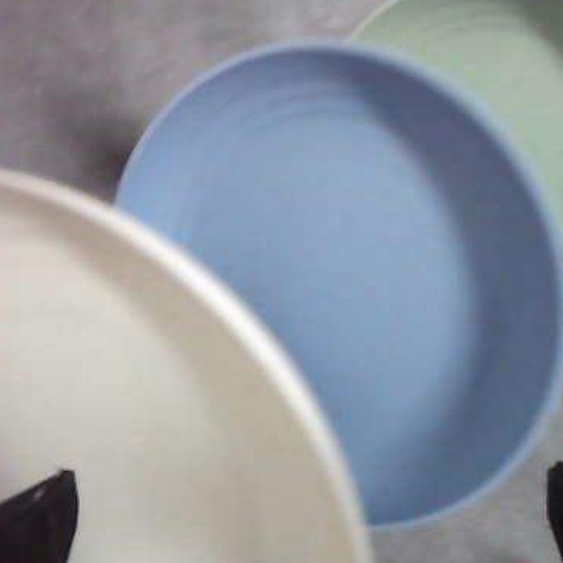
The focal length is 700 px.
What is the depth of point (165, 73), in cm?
48.2
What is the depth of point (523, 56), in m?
0.365
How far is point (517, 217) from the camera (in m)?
0.249
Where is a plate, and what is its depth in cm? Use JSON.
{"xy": [366, 209], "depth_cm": 28.7}
